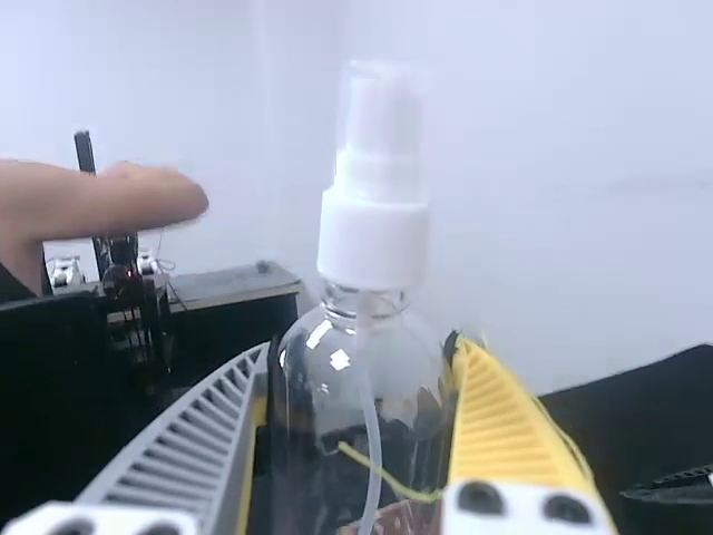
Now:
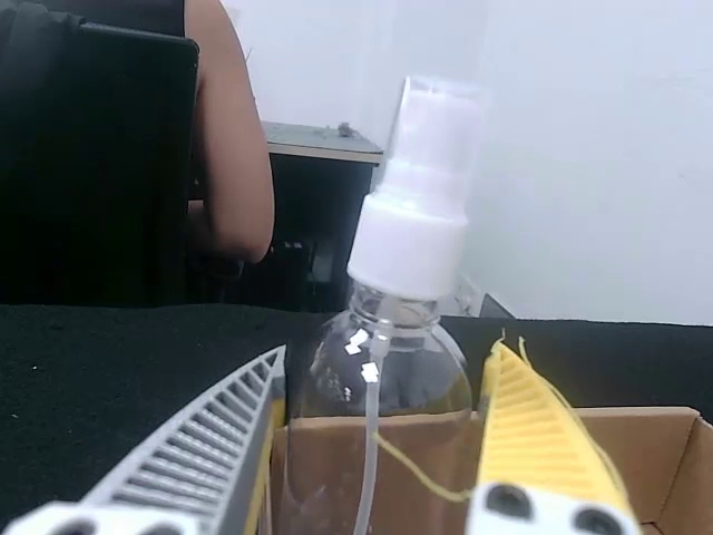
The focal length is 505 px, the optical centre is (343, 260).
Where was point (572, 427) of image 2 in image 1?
on the gripper
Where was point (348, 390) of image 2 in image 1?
moved
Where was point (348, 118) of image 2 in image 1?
[264, 254]
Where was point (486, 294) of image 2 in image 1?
hidden
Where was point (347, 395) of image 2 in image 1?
moved
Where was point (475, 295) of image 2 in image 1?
hidden
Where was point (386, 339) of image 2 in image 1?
moved
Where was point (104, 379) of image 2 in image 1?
out of view
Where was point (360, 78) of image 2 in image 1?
[265, 222]
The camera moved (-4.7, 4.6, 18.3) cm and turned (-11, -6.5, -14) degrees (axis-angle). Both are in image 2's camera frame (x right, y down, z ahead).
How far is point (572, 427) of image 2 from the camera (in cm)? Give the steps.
In image 1: it moves with the camera, so can't triangulate
Depth ~ 9.4 cm
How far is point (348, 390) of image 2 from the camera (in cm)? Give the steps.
In image 1: it moved, so can't triangulate
Depth ~ 10.4 cm
